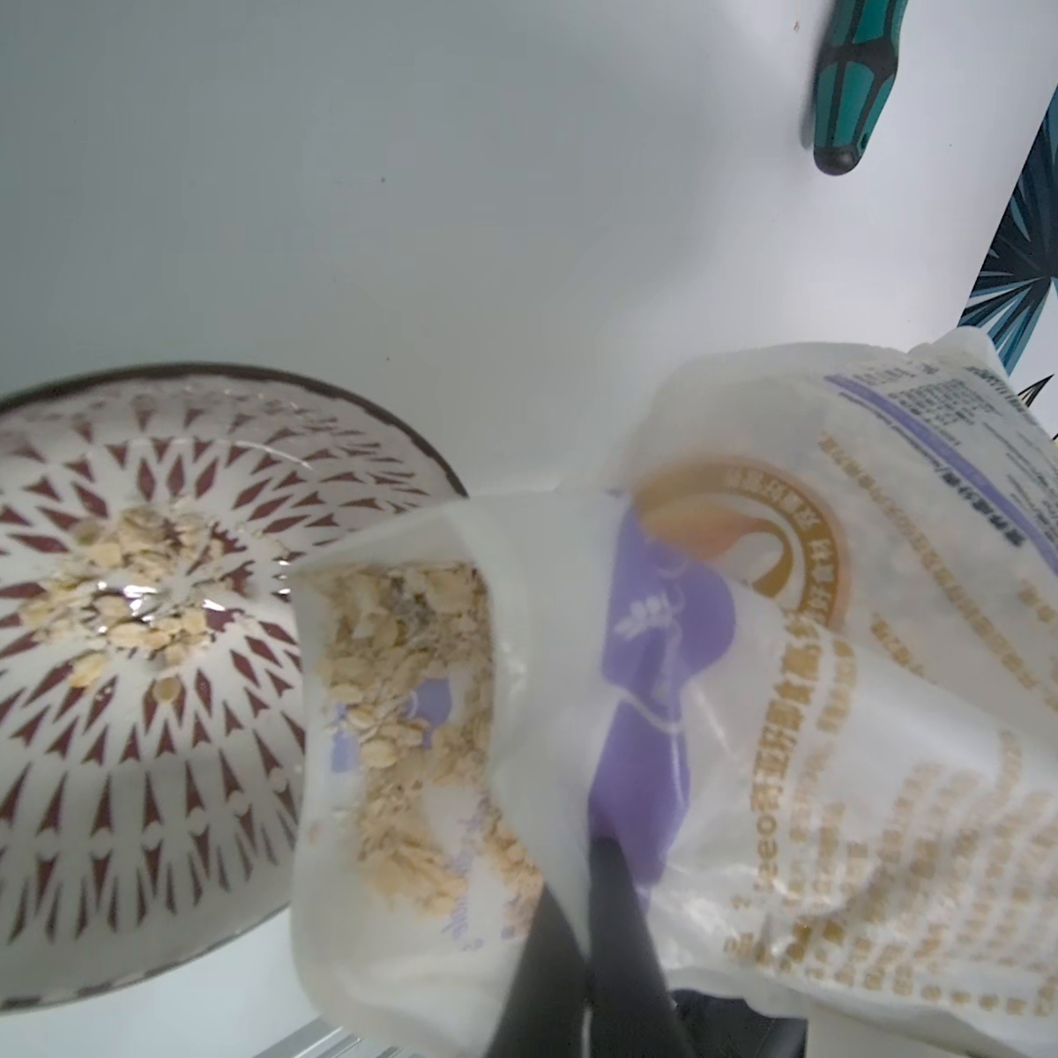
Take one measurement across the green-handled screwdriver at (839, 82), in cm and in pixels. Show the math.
Actual span ≈ 3.2 cm
Opposite edges: (812, 78), (890, 91)
Apparent span = sqrt((890 - 812)^2 + (91 - 78)^2) = 79 px
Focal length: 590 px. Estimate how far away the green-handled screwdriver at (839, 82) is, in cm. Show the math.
Distance = focal length * actual span / apparent span = 590 * 3.2 / 79 = 23.9 cm
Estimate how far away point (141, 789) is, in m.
0.13
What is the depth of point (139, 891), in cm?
12.2
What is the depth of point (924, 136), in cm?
34.8
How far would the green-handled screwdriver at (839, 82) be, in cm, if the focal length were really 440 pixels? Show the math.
Distance = focal length * actual span / apparent span = 440 * 3.2 / 79 = 17.8 cm
